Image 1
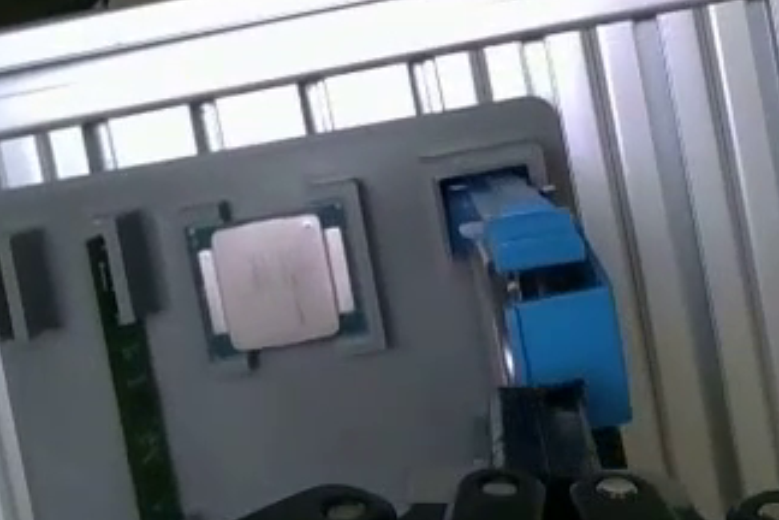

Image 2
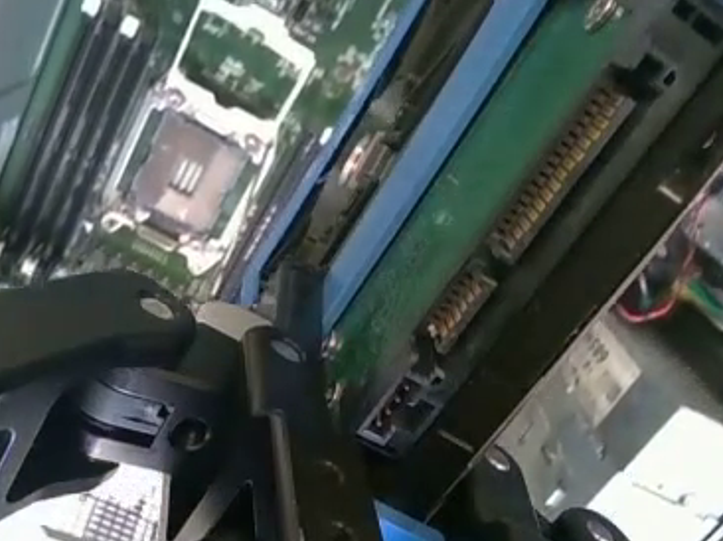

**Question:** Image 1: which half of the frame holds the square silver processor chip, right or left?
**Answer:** left

